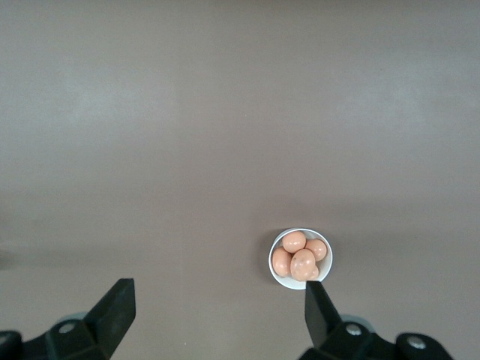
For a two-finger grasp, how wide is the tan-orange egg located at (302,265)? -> about 4.3 cm
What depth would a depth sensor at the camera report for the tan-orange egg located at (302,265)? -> about 51.0 cm
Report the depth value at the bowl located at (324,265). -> about 55.1 cm
